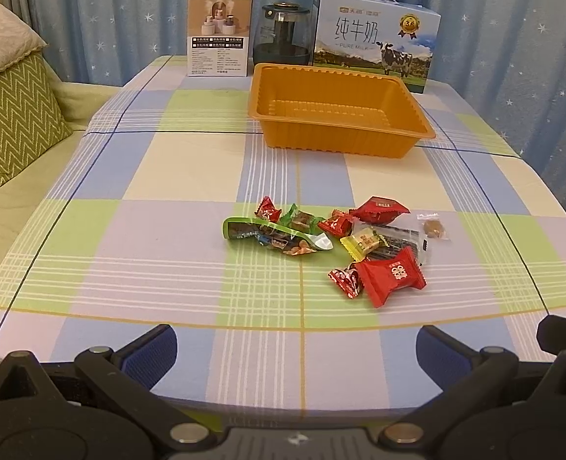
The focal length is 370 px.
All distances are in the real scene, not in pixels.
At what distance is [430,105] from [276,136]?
42.4 centimetres

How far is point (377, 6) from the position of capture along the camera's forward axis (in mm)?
662

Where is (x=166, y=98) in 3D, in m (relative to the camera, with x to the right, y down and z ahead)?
(-0.225, -0.254, 0.654)

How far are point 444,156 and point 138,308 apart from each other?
0.526 metres

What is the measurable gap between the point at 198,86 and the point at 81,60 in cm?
91.5

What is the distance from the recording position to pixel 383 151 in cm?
53.7

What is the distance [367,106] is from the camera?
659mm

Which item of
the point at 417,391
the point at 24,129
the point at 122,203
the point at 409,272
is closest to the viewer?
the point at 417,391

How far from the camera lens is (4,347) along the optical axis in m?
0.266

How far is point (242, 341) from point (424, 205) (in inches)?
12.10

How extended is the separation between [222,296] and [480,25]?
0.981 m

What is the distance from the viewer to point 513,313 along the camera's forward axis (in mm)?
342

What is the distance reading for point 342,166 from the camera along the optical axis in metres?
0.522

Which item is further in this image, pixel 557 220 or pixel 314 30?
pixel 314 30

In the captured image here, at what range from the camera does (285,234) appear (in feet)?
1.217

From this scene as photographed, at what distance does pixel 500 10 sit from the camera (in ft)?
2.440

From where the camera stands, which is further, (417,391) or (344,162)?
(344,162)

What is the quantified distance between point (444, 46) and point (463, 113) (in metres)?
0.292

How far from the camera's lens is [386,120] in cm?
63.6

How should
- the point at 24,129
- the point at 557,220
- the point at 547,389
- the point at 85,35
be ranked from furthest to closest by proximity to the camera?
the point at 85,35
the point at 24,129
the point at 557,220
the point at 547,389

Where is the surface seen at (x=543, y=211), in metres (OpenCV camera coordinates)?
(0.424, -0.034, 0.491)

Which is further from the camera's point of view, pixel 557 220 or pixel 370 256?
pixel 557 220

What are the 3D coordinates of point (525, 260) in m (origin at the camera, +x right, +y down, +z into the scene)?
(0.318, 0.039, 0.405)
